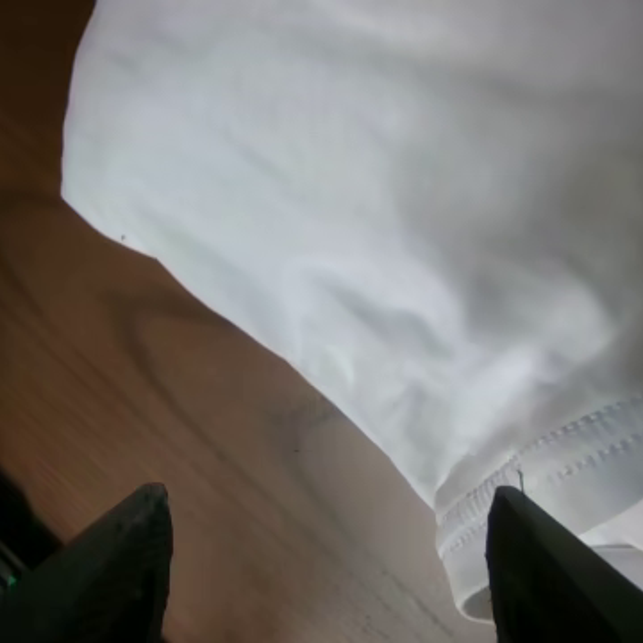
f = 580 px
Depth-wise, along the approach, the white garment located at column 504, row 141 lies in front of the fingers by 9.7 centimetres.
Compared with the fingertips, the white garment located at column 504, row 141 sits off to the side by 4.8 centimetres right.
